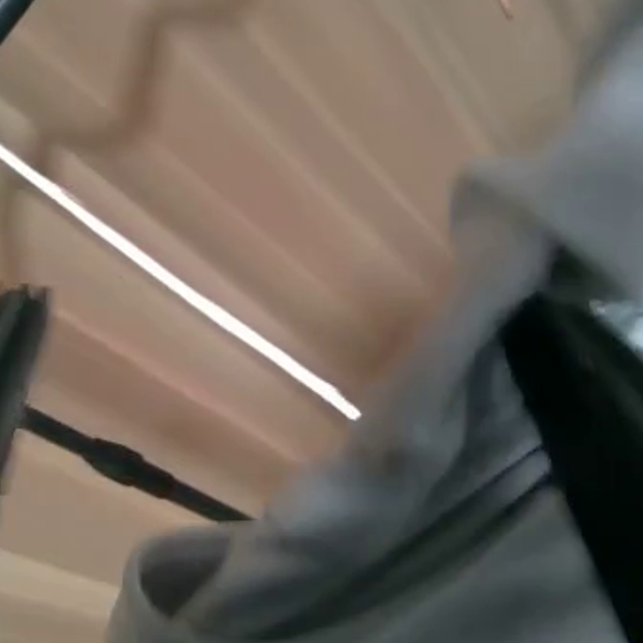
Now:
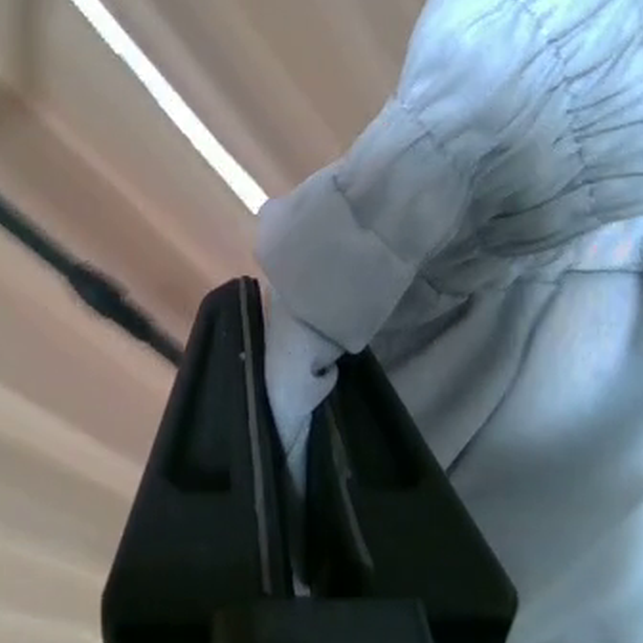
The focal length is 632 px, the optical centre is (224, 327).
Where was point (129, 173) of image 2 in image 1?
[118, 332]
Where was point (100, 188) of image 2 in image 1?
[93, 351]
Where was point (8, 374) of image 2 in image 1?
[33, 545]
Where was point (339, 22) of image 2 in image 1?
[284, 165]
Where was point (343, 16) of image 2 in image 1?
[286, 160]
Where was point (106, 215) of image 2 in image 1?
[103, 374]
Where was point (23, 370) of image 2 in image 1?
[47, 538]
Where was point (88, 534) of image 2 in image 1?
out of view
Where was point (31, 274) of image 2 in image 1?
[40, 443]
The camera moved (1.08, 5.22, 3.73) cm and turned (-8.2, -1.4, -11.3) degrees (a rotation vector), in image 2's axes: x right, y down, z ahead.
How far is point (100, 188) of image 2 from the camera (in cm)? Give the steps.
In image 1: (93, 351)
Lens distortion: small
With the camera's turn undone = (93, 351) rotated by (8.2, 1.4, 11.3) degrees = (115, 236)
Shift in y = 236 − 188 = 48 px
Pixels from centre = 236 − 327 = -91 px
Depth = (focal length × move down − pixels from centre × move ahead) ÷ shift = (632 × 5.22 − (-91) × 3.73) ÷ 48 = (3299.04 − (-339.43)) ÷ 48 = 3638.47 ÷ 48 = 75.8 cm
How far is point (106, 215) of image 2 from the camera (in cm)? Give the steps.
In image 1: (103, 374)
Lens distortion: small
With the camera's turn undone = (103, 374) rotated by (8.2, 1.4, 11.3) degrees = (121, 261)
Shift in y = 261 − 215 = 46 px
Pixels from centre = 261 − 327 = -66 px
Depth = (focal length × move down − pixels from centre × move ahead) ÷ shift = (632 × 5.22 − (-66) × 3.73) ÷ 46 = (3299.04 − (-246.18)) ÷ 46 = 3545.22 ÷ 46 = 77.1 cm
